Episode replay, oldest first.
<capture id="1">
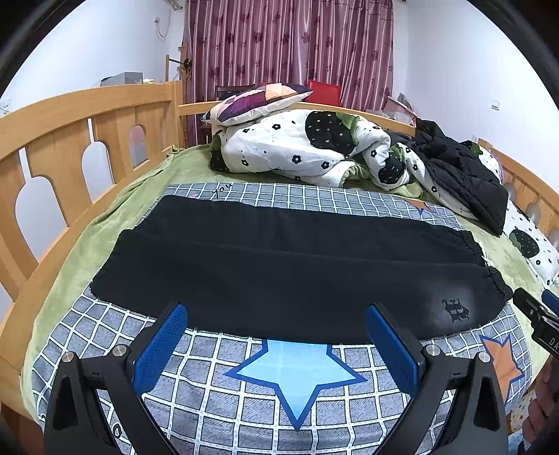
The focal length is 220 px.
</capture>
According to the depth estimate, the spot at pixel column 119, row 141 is 50.9 cm from the camera.
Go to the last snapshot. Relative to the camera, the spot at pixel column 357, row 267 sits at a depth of 36.5 cm.
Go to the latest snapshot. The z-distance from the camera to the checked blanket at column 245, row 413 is 18.5 cm.
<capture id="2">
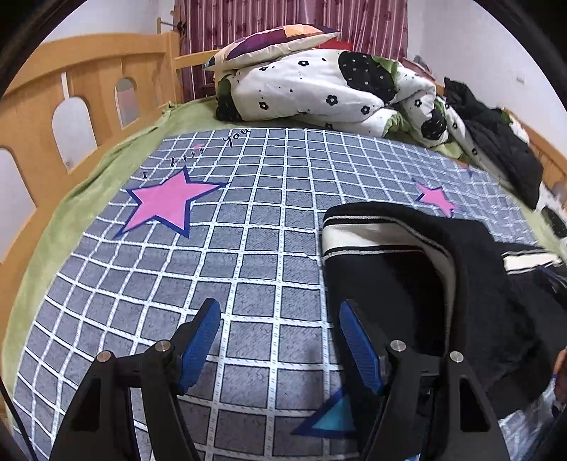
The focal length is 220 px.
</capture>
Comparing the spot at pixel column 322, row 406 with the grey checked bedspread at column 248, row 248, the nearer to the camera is the spot at pixel column 322, row 406.
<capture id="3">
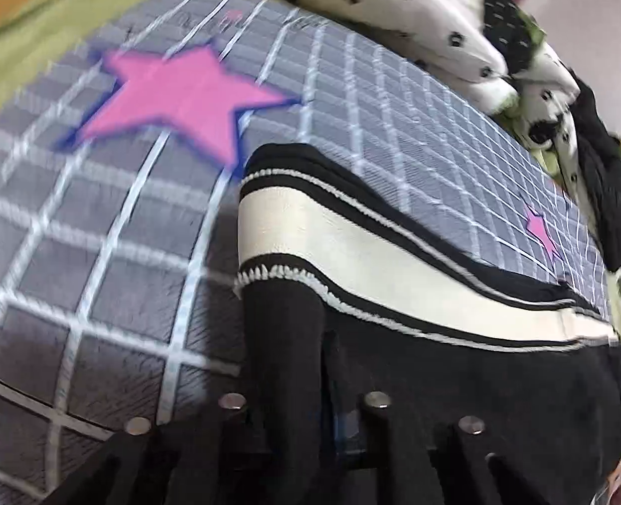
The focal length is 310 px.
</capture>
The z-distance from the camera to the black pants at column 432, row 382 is 14.5 cm.
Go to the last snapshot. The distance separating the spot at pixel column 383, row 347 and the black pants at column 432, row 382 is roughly 3.9 cm.
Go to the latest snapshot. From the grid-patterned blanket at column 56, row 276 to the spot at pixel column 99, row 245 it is 2.4 cm.
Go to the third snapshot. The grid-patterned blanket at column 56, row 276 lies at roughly 9.6 cm from the camera.
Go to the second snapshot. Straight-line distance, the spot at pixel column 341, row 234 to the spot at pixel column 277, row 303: 9.4 cm.
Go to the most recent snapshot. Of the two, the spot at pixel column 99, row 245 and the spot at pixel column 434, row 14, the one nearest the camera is the spot at pixel column 99, row 245.
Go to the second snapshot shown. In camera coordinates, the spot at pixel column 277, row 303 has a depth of 19.1 cm.
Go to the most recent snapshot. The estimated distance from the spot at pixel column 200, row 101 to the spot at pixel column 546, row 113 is 61.6 cm.
